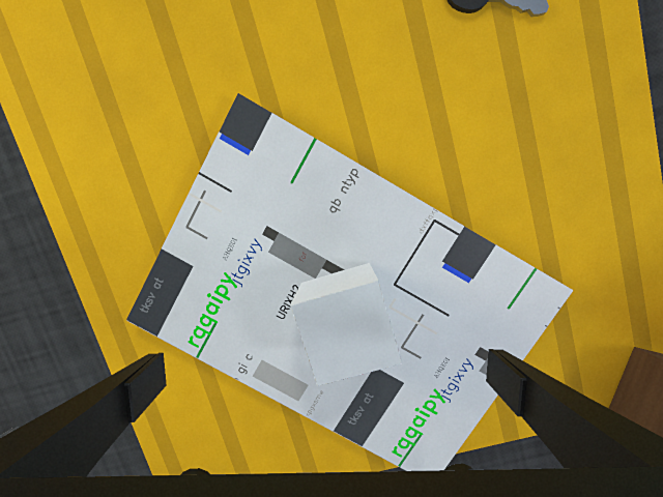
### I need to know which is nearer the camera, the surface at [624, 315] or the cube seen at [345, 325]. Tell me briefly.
The cube seen at [345, 325] is nearer the lens.

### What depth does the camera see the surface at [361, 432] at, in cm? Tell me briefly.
Somewhere near 18.5 cm.

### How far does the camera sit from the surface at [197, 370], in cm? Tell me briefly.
Estimated at 19.4 cm.

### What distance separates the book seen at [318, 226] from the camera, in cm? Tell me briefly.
Depth: 16.8 cm.

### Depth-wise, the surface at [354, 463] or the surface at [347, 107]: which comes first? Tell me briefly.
Looks like the surface at [347, 107].

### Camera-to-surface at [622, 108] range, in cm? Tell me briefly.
16.6 cm.

